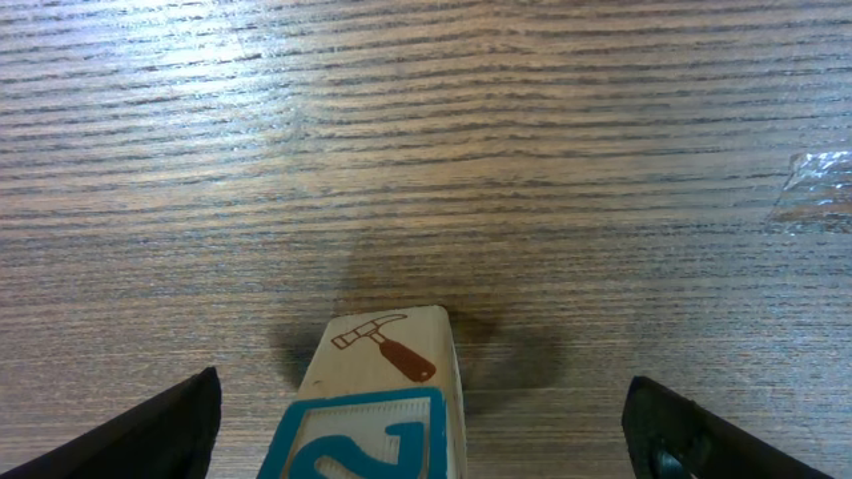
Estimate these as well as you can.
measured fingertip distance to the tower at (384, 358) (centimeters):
1.3
